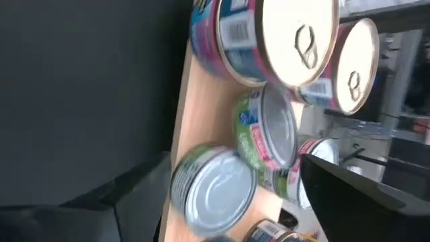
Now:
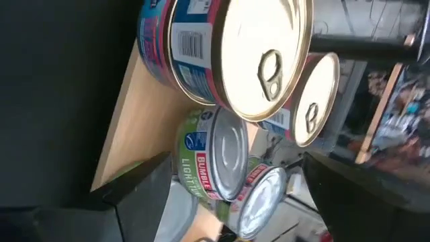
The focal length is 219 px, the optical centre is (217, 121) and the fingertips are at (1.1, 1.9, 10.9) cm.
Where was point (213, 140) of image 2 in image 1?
[263, 113]
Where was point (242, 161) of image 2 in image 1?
[292, 132]
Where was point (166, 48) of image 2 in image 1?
[217, 41]
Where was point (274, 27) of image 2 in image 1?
[303, 3]
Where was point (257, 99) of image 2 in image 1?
[298, 68]
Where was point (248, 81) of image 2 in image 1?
[288, 53]
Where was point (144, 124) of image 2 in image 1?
[203, 112]
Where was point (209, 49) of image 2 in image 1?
[253, 27]
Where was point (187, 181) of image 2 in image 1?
[246, 153]
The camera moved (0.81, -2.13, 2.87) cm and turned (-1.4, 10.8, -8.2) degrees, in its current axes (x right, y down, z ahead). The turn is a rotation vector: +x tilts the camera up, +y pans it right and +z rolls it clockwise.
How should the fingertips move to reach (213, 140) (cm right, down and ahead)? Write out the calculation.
In image 1: (263, 113)
Lens distortion: small
With the camera's turn undone = (263, 113) rotated by (1.4, -10.8, 8.2) degrees = (222, 111)
Disparity in y = 111 − 140 = -29 px
Pixels from centre = 111 − 121 = -10 px
Depth = (focal length × move down − pixels from centre × move ahead) / disparity = (219 × (-2.13) − (-10) × 2.87) / (-29) = (-466.47 − (-28.7)) / (-29) = -437.77 / (-29) = 15.1 cm
Right of the camera = (x − centre x) × depth / focal length = (213 − 217) × 15.1 / 219 = -0.3 cm
Down from the camera = (y − centre y) × depth / focal length = (140 − 121) × 15.1 / 219 = 1.3 cm
Offset = (right, down, depth) − fingertips = (-0.3, 1.3, 15.1) − (1.1, 1.9, 10.9) = (-1.4, -0.6, 4.2) cm
Between the fingers? no
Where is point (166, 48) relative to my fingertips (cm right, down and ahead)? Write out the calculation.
In image 1: (217, 41)
Lens distortion: small
With the camera's turn undone = (217, 41) rotated by (1.4, -10.8, 8.2) degrees = (187, 32)
Disparity in x = 187 − 166 = 21 px
Pixels from centre = 187 − 217 = -30 px
Depth = (focal length × move right − pixels from centre × move ahead) / disparity = (219 × 0.81 − (-30) × 2.87) / 21 = (177.39 − (-86.1)) / 21 = 263.49 / 21 = 12.5 cm
Right of the camera = (x − centre x) × depth / focal length = (166 − 217) × 12.5 / 219 = -2.9 cm
Down from the camera = (y − centre y) × depth / focal length = (48 − 121) × 12.5 / 219 = -4.2 cm
Offset = (right, down, depth) − fingertips = (-2.9, -4.2, 12.5) − (1.1, 1.9, 10.9) = (-4.0, -6.1, 1.6) cm
Between the fingers? no
